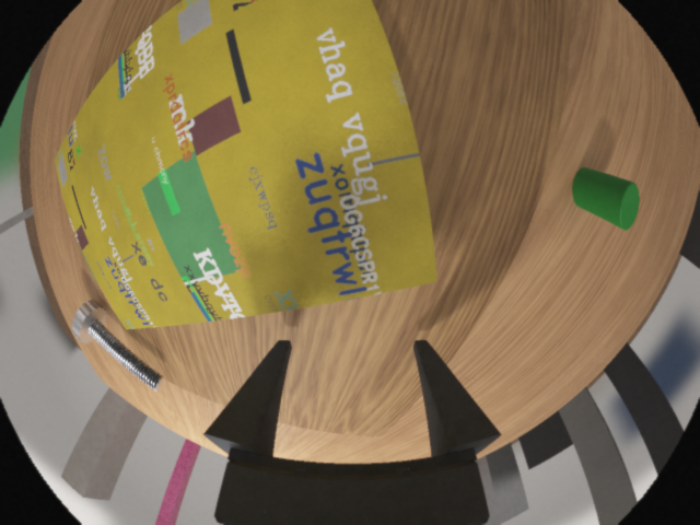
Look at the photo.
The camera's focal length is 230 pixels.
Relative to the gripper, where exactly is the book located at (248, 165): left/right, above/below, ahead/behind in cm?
left: 3.6 cm; up: 9.4 cm; back: 1.0 cm
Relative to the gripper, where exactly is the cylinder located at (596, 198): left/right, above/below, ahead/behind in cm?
right: 12.1 cm; up: 9.5 cm; back: 1.4 cm
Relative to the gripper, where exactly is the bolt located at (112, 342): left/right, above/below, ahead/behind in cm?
left: 23.2 cm; down: 3.2 cm; back: 0.9 cm
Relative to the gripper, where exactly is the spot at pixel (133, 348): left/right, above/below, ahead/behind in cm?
left: 24.5 cm; down: 6.7 cm; forward: 1.6 cm
